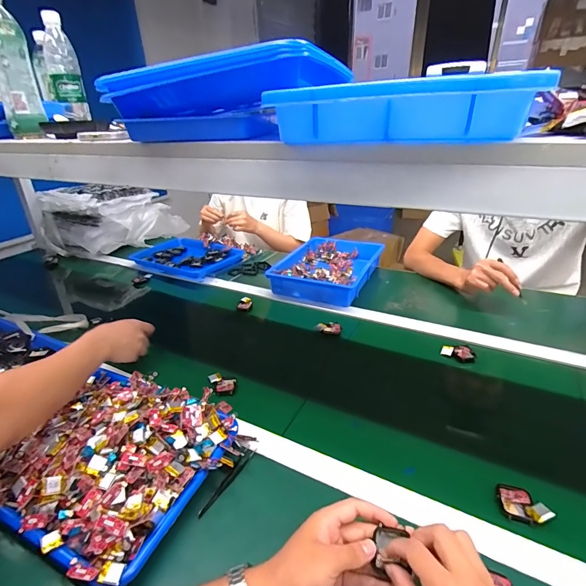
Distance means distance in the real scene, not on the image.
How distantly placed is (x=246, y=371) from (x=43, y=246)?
0.859 metres

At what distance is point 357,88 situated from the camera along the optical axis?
291 millimetres

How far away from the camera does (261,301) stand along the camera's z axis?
3.479 ft

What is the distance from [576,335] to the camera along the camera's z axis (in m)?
1.044

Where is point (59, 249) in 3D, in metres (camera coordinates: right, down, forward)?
(-0.830, -0.152, 1.249)

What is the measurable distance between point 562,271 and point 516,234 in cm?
17.9

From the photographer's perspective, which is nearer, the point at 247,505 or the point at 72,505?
the point at 72,505

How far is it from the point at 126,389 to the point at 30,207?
1086 mm

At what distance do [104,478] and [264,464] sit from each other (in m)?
0.211

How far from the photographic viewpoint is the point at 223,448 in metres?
0.489

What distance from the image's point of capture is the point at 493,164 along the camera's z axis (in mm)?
291

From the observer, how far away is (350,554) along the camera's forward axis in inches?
13.66

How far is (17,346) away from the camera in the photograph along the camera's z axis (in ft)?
2.374

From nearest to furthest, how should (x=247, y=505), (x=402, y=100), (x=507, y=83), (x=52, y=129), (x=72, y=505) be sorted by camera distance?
(x=507, y=83) < (x=402, y=100) < (x=72, y=505) < (x=247, y=505) < (x=52, y=129)

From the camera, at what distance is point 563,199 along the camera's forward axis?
0.284 m

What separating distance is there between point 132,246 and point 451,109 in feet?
4.051

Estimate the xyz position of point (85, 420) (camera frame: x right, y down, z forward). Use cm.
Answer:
(-29.2, 18.0, 49.2)

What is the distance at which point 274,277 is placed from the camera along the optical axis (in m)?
0.935

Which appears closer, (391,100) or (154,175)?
(391,100)

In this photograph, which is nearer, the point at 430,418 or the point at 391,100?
the point at 391,100

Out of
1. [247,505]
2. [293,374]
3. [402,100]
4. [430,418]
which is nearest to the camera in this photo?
[402,100]

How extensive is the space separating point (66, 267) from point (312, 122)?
1.237 m

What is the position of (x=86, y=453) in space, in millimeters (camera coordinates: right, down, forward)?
(-260, 201, 439)
